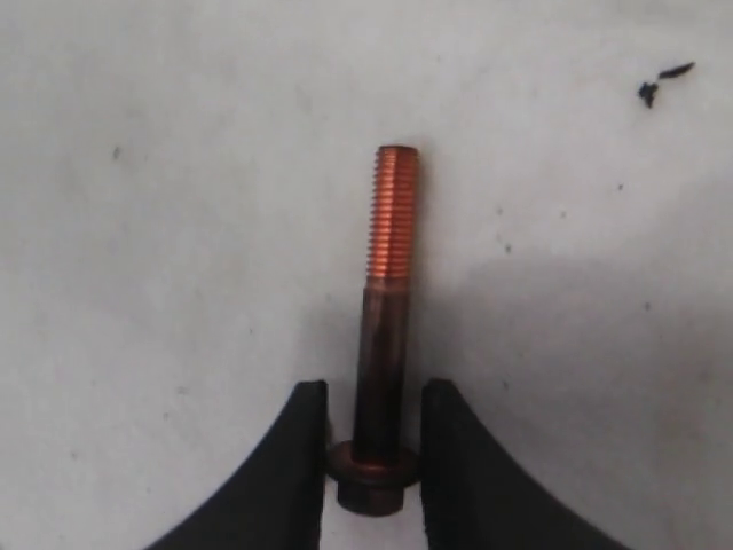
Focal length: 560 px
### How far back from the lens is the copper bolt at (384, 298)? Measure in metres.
approx. 0.107 m

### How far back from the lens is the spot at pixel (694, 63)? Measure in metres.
approx. 0.099 m

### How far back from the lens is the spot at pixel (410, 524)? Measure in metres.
approx. 0.123 m

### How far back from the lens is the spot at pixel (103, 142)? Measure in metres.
approx. 0.133 m

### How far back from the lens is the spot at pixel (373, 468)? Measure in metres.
approx. 0.108 m

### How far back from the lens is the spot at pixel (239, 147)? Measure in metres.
approx. 0.124 m

